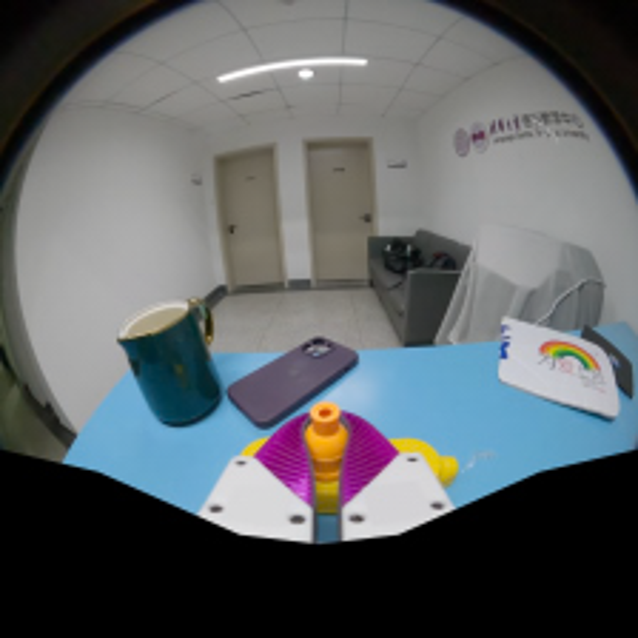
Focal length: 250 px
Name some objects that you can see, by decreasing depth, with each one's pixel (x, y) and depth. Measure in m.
1. beige door: [249, 217], 3.217 m
2. beige door: [340, 183], 2.961 m
3. black bag: [400, 257], 2.368 m
4. black bag: [440, 260], 1.897 m
5. gray sofa: [417, 303], 1.550 m
6. purple smartphone: [277, 388], 0.269 m
7. dark green mug: [166, 346], 0.194 m

